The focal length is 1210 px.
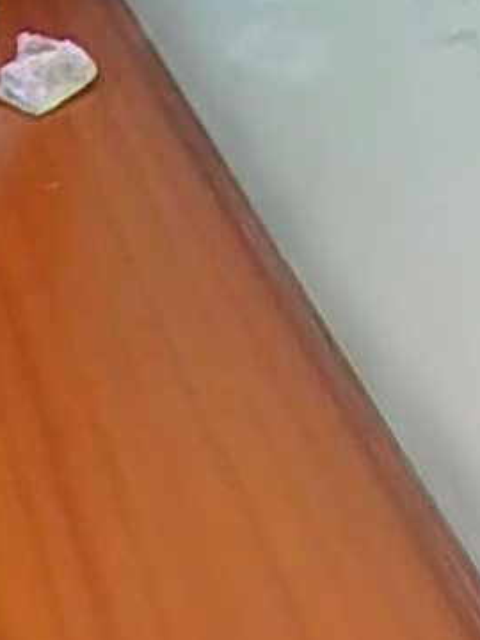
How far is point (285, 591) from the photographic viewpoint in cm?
65.0

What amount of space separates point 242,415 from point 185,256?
0.161 meters

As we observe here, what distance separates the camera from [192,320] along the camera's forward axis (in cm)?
78.4

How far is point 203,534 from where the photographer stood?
0.671 metres

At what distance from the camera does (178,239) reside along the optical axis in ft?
2.916

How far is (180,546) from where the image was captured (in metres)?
0.665

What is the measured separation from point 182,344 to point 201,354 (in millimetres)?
16

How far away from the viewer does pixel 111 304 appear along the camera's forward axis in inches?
32.09

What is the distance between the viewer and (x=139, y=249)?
0.886 metres

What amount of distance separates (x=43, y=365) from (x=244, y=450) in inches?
5.83

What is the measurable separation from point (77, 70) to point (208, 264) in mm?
372

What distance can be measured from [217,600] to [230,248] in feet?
0.911

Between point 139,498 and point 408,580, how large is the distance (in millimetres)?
157

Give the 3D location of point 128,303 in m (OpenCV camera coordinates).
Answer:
(-0.075, -0.011, 0.811)

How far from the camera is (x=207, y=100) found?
1.163 meters

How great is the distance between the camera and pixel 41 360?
76.7 cm

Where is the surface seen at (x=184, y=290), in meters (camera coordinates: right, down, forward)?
(-0.038, -0.019, 0.808)

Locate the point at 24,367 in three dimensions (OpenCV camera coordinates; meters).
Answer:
(-0.138, 0.030, 0.763)
